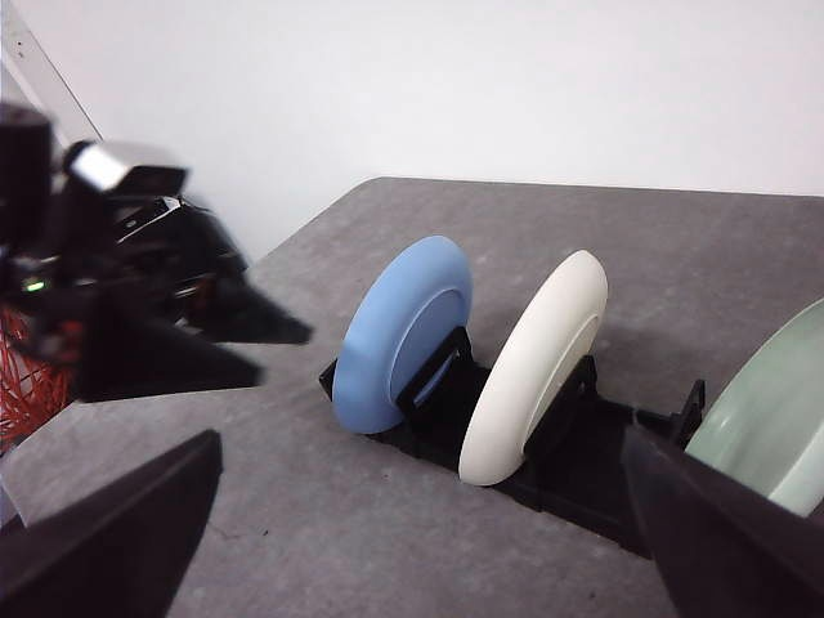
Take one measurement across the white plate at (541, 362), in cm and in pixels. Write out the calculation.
Actual span: about 18.1 cm
Edge pixels: (466, 482), (599, 261)
Span in the image = sqrt((599 - 466)^2 + (482 - 261)^2) = 258 px
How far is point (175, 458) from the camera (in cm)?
10.6
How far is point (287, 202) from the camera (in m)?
1.419
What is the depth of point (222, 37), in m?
1.154
